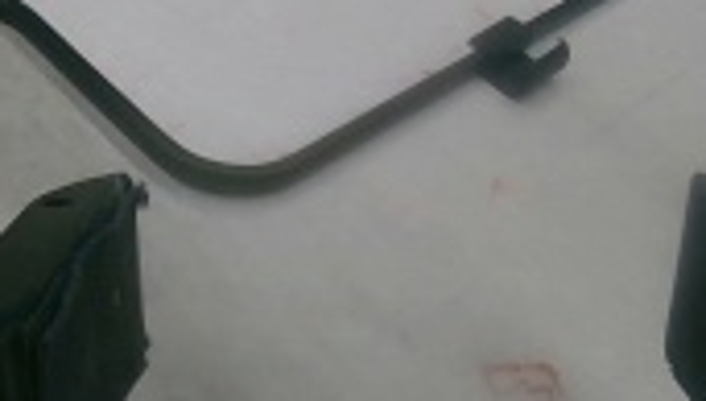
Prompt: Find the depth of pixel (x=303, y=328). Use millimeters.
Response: approx. 156 millimeters

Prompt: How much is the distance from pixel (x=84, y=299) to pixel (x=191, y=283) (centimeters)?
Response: approx. 7.6 centimeters

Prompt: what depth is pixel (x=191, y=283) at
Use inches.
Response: approx. 6.2 inches

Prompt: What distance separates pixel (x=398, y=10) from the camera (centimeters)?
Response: approx. 21.5 centimeters

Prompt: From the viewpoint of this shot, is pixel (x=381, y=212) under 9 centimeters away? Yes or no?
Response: no

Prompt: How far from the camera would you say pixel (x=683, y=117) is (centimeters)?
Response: approx. 21.7 centimeters

